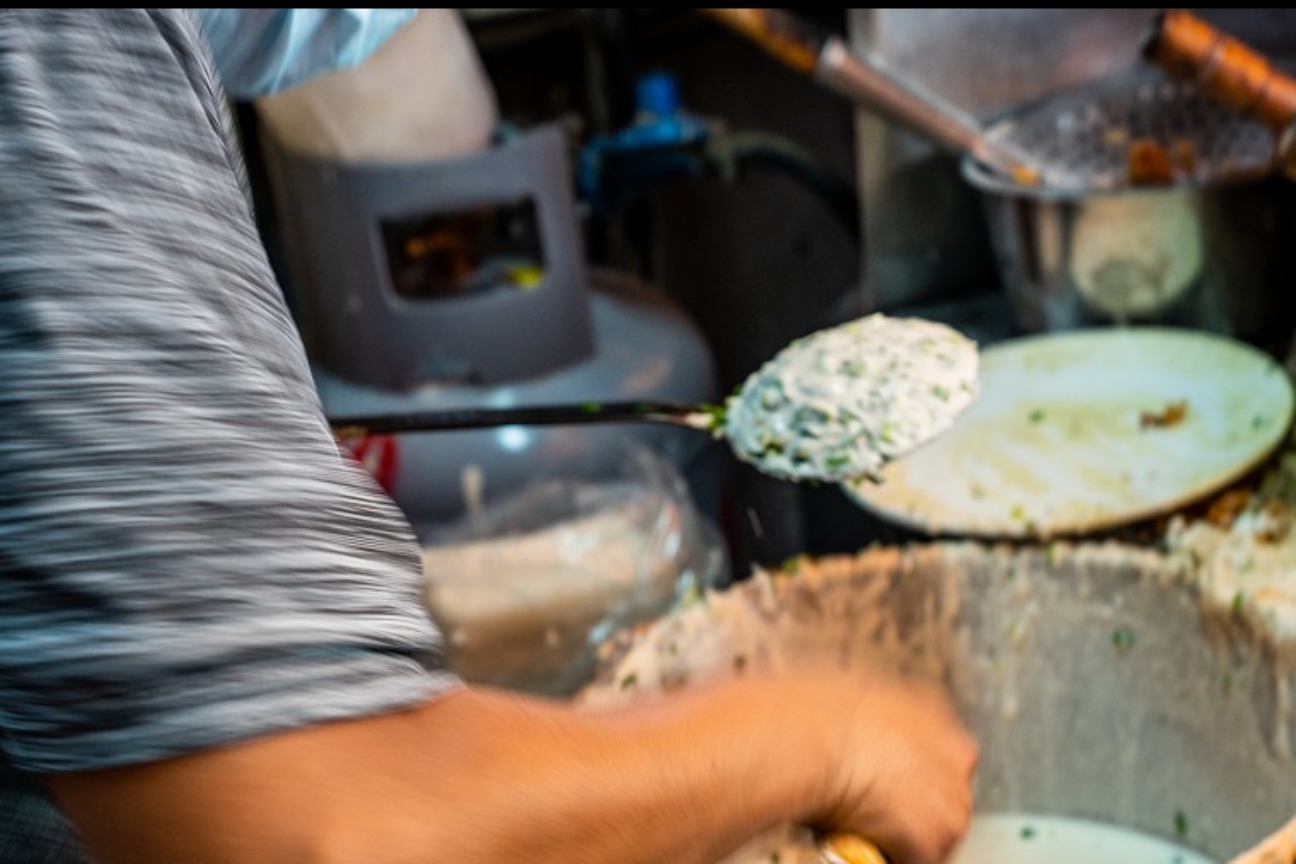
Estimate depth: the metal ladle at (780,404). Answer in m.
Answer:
1.132 m
